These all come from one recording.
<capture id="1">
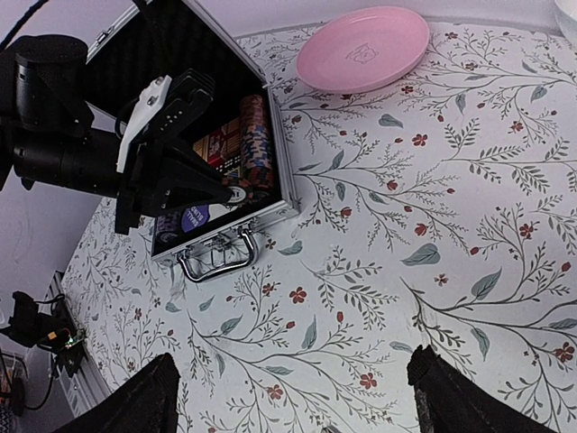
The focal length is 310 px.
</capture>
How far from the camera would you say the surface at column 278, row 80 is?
0.463 meters

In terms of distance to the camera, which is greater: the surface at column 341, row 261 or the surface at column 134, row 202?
the surface at column 341, row 261

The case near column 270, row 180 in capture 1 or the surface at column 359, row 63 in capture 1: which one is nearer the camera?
the case near column 270, row 180 in capture 1

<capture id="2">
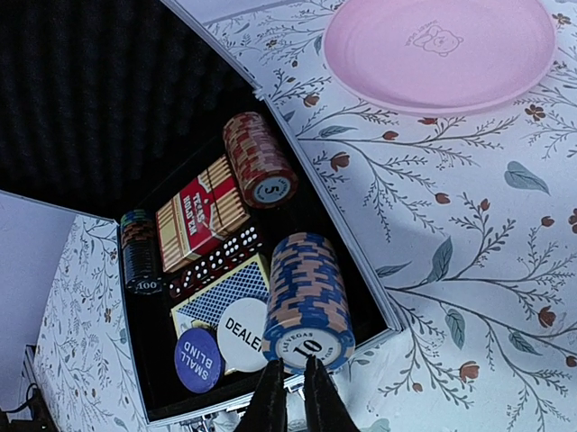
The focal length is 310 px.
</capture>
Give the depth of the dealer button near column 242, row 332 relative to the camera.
0.177 meters

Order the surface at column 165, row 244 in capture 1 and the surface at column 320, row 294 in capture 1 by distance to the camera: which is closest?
the surface at column 320, row 294 in capture 1

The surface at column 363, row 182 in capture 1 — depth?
0.305 meters

